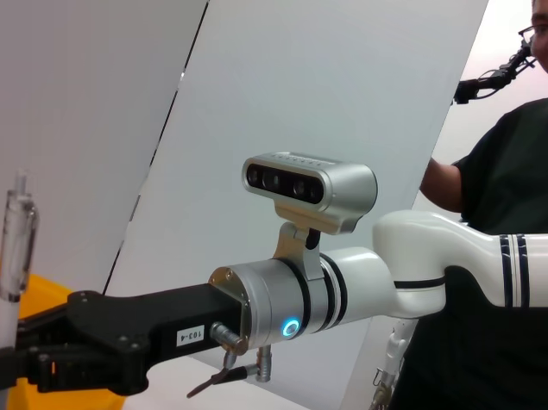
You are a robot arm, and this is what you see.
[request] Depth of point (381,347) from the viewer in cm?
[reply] 247.2 centimeters
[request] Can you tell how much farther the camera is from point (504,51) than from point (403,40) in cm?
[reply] 154.2 centimeters
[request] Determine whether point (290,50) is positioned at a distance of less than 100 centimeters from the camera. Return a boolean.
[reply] True
